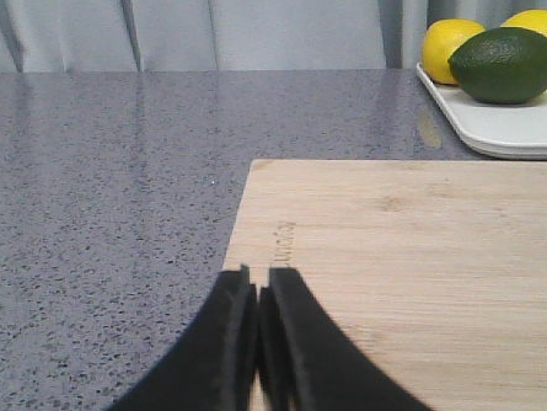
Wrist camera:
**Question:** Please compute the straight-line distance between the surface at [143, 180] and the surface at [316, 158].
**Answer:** 12.4 cm

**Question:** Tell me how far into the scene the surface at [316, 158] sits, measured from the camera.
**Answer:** 43.3 cm

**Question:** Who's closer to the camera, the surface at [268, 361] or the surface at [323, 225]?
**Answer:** the surface at [268, 361]

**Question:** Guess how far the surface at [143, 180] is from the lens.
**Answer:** 40.3 cm

